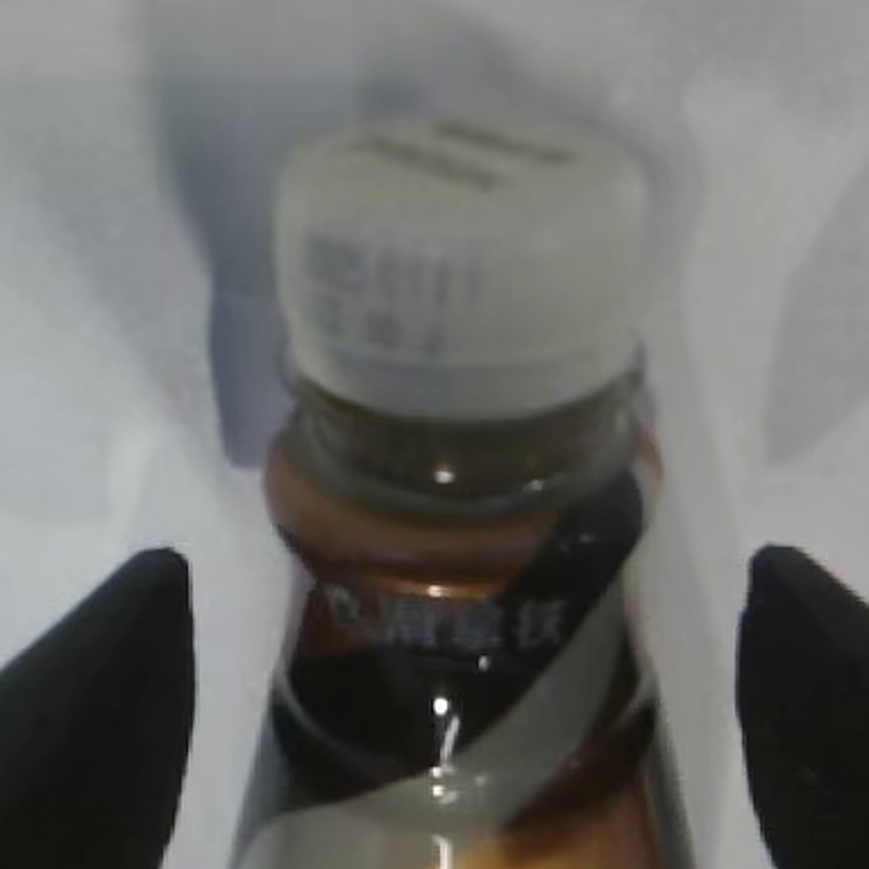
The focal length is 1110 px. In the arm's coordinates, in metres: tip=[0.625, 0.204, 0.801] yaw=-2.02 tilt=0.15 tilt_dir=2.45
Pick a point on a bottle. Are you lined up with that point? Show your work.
Bottle: at (461, 713)
Spot straight below the gripper: (468, 629)
Gap right in the image ~ 0.000 m
Gap up in the image ~ 0.011 m, after correcting for the viewing angle (in raw pixels, the point is below the landing spot)
Image right, in the arm's axes = (cos(yaw), sin(yaw)) = (cos(-2.02), sin(-2.02)) = (-0.434, -0.901)
Image up, in the arm's axes = (-sin(yaw), cos(yaw)) = (0.901, -0.434)
Move = gap right * image right + gap up * image up = 0.000 * (-0.434, -0.901) + 0.011 * (0.901, -0.434) = (0.010, -0.005) m
Target = tip + move = (0.625, 0.204) + (0.010, -0.005) = (0.635, 0.199) m
Length of the move = sqrt(0.010**2 + (-0.005)**2) = 0.011 m
Lined up (within 0.02 m)? 0.011 < 0.02, so yes
